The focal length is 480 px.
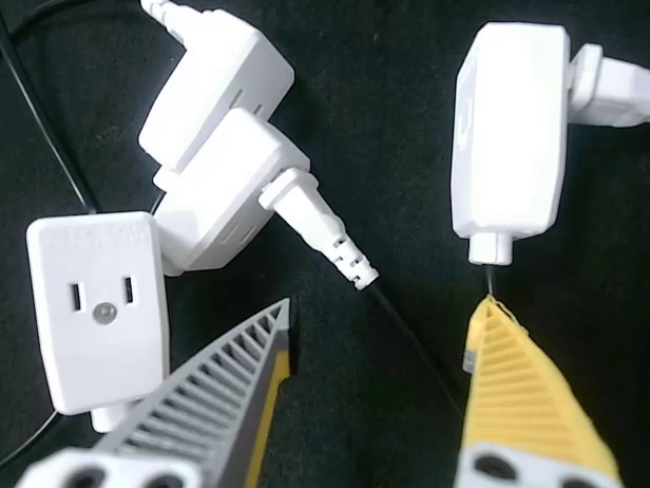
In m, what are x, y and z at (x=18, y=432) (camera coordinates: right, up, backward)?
(-0.114, -0.070, -0.178)

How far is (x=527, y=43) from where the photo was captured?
0.11 m

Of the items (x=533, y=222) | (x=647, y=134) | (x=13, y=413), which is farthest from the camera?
(x=13, y=413)

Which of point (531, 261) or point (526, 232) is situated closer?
point (526, 232)

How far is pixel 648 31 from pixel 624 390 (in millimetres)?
95

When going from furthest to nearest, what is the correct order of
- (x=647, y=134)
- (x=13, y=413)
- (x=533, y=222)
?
(x=13, y=413) → (x=647, y=134) → (x=533, y=222)

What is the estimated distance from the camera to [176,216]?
0.14 meters

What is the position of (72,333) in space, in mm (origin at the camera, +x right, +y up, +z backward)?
(-61, -22, -116)

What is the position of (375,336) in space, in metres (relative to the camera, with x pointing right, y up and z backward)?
(0.015, -0.027, -0.142)

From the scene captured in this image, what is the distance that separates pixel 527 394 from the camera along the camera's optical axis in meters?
0.09

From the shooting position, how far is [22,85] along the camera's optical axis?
19.8cm

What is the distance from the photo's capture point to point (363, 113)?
0.498ft

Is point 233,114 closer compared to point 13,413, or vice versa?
point 233,114

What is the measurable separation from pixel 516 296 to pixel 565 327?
14mm

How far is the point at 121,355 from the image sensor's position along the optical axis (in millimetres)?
120

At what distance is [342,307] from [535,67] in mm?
82

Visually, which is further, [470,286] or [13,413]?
[13,413]

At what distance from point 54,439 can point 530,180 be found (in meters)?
0.18

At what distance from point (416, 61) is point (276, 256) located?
75mm

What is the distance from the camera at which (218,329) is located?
0.518 ft

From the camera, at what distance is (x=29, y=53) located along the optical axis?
0.665 feet

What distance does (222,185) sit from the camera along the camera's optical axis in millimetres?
133

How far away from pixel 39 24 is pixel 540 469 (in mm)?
239
